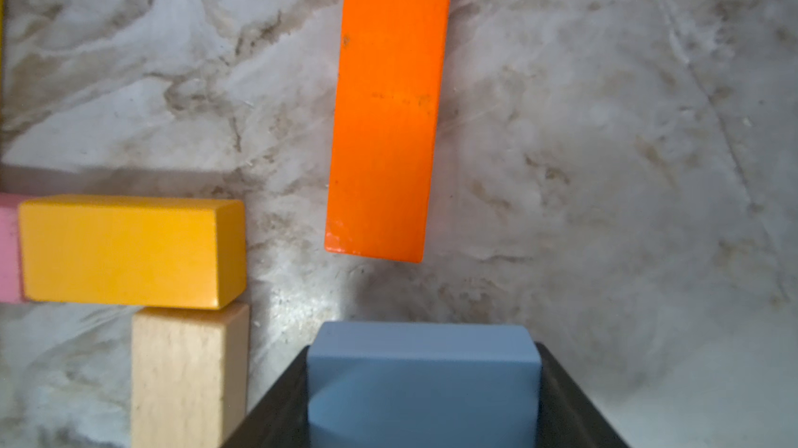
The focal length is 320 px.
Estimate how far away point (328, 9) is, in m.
0.100
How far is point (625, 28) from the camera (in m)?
0.098
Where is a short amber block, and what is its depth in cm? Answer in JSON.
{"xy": [124, 252], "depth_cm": 9.4}
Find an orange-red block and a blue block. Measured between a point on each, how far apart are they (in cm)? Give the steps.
Orange-red block: at (389, 85), depth ~ 8.8 cm
Blue block: at (423, 384), depth ~ 8.1 cm
Offset across the image ~ 7.3 cm
Depth offset = 8.8 - 8.1 = 0.7 cm
Total distance = sqrt(offset across the image**2 + depth offset**2) = sqrt(7.3**2 + 0.7**2) = 7.3 cm
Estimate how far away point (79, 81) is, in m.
0.105
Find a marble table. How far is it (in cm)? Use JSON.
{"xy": [664, 144], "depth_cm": 10.1}
